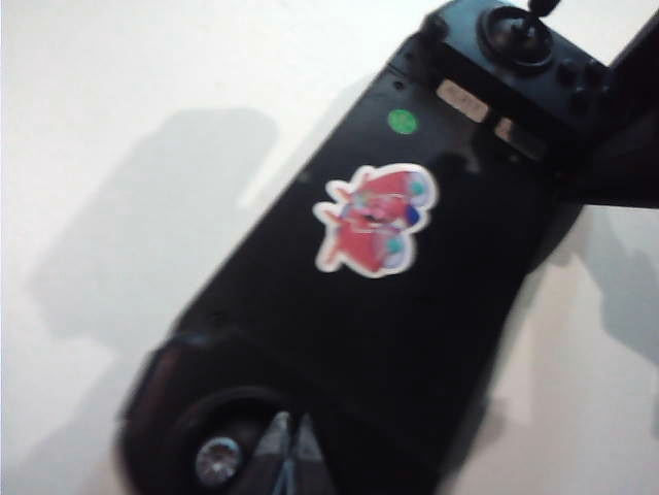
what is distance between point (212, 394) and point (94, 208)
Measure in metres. 0.081
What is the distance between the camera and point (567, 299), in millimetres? 197
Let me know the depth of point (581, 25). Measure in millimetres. 259
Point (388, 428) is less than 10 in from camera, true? yes
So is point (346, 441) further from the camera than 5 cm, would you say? yes
